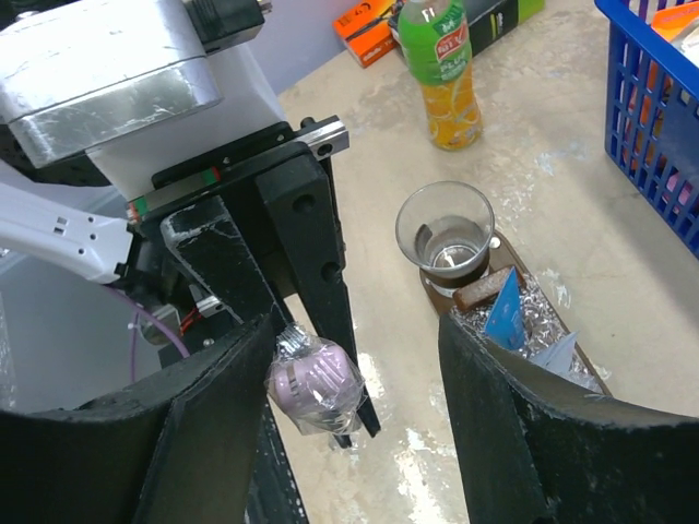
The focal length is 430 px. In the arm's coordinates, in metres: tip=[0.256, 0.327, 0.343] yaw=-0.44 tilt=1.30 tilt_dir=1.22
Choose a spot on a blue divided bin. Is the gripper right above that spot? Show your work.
Blue divided bin: at (651, 133)
Where the gripper would land: (463, 407)
Gap right in the image ≈ 0.190 m
Gap up in the image ≈ 0.203 m
Image right, in the arm's axes = (cos(yaw), sin(yaw)) = (cos(-0.44), sin(-0.44)) = (0.905, -0.426)
Image up, in the arm's axes = (-sin(yaw), cos(yaw)) = (0.426, 0.905)
Move = gap right × image right + gap up × image up = 0.190 × (0.905, -0.426) + 0.203 × (0.426, 0.905) = (0.258, 0.103) m
Goal = tip + move = (0.256, 0.327) + (0.258, 0.103) = (0.514, 0.430) m
Distance to move = √(0.258² + 0.103²) = 0.278 m
Lined up (within 0.02 m)? 0.278 ≥ 0.02, so no
